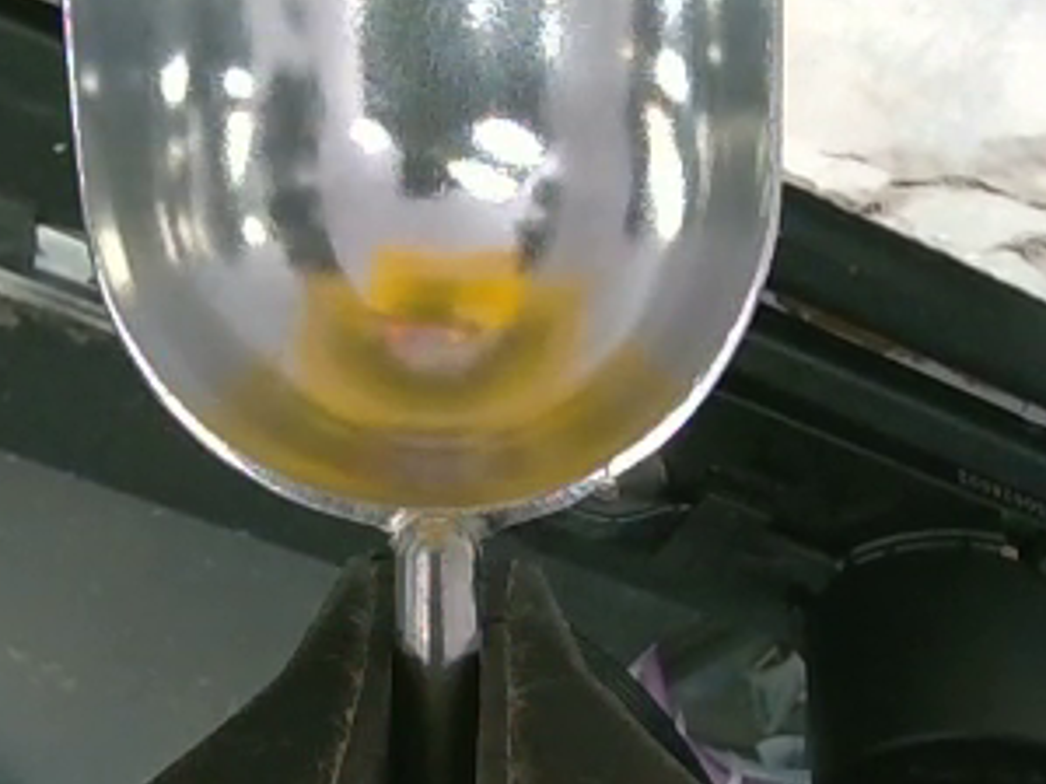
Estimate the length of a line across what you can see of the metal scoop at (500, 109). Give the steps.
True size ≈ 6.1 cm
Edges: (74, 113), (771, 107)
Size in the image = √((771 - 74)² + (113 - 107)²) = 697 px
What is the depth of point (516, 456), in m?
0.12
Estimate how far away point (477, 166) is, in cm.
11.8
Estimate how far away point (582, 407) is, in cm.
12.2
